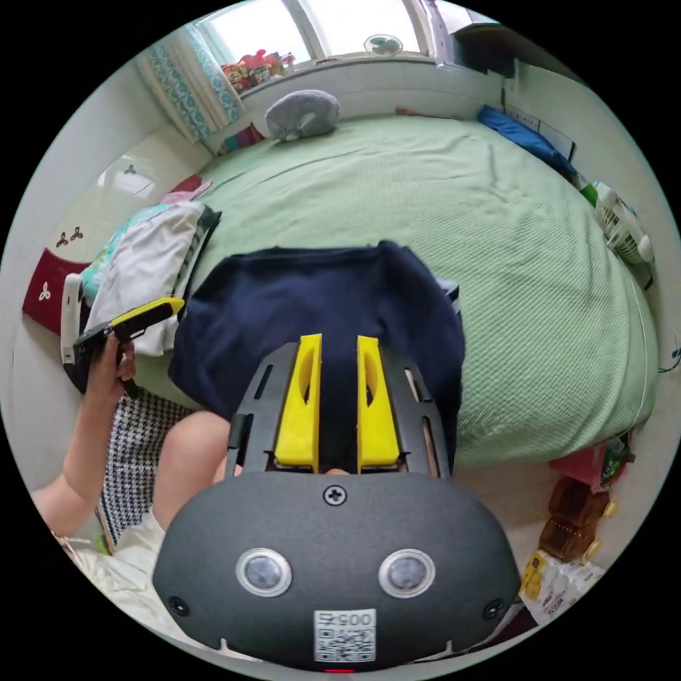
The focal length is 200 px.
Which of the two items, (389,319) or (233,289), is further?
(233,289)

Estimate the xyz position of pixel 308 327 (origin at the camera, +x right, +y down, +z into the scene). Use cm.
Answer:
(-4.5, -2.4, 25.6)

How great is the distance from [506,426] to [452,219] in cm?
32.8

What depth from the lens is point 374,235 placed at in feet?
0.967

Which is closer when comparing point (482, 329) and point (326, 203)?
point (482, 329)

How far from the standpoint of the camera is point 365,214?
31.9cm

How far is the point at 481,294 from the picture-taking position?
0.725ft

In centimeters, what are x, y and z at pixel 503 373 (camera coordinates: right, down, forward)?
(19.3, 3.4, 18.9)

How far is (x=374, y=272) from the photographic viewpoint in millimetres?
247

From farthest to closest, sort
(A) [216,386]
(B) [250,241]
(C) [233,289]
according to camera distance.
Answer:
(B) [250,241] > (C) [233,289] > (A) [216,386]

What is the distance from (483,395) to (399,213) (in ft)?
1.043

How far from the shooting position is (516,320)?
8.02 inches

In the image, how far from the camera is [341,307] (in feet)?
0.838

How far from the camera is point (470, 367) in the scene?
0.199 m

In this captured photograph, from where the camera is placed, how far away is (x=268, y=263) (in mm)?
308

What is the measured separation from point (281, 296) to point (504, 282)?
331 millimetres

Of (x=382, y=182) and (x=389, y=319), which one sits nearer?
(x=389, y=319)

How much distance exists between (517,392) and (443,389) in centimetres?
12.9

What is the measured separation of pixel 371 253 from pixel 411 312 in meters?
0.110

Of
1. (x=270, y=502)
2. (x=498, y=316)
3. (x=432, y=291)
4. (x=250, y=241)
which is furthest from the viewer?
(x=250, y=241)

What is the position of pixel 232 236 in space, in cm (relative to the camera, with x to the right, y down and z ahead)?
(-27.8, -27.4, 41.2)

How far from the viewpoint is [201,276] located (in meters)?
0.395

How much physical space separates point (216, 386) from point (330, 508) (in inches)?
11.74
